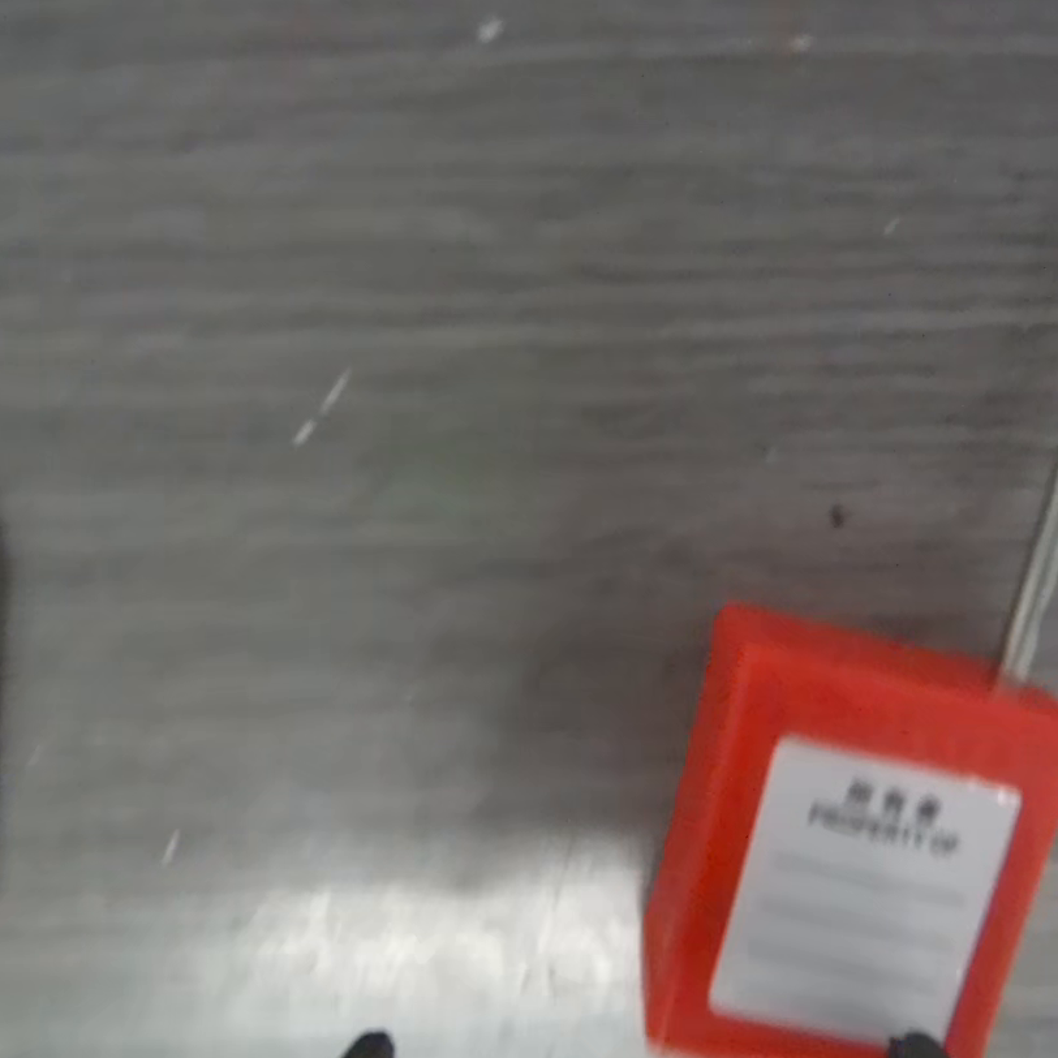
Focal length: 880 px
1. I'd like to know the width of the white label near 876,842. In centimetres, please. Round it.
Roughly 3 centimetres.
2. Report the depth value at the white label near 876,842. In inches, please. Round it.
About 4 inches.
